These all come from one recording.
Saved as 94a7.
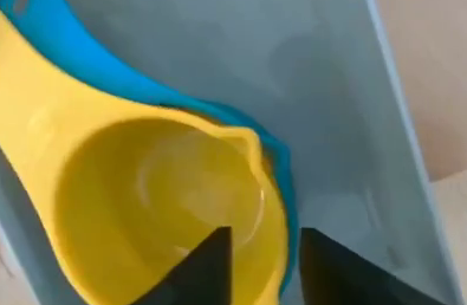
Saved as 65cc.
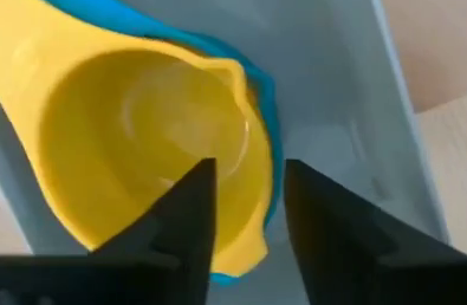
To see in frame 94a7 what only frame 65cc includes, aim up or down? Down.
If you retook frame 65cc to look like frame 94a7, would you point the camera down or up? Up.
